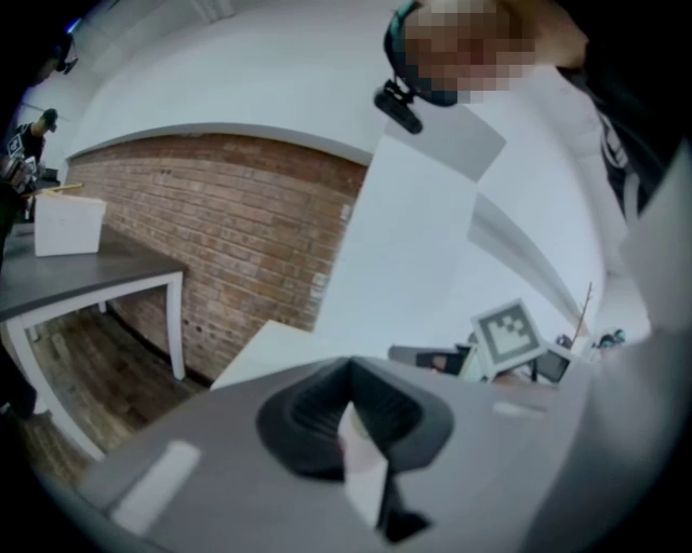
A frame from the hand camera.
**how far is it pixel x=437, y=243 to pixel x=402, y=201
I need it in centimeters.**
18.1

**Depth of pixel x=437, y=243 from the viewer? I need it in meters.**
0.499

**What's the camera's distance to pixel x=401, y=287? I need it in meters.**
0.510

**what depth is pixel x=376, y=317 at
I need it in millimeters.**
517

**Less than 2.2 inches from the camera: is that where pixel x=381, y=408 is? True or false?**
false

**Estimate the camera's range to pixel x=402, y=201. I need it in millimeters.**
472

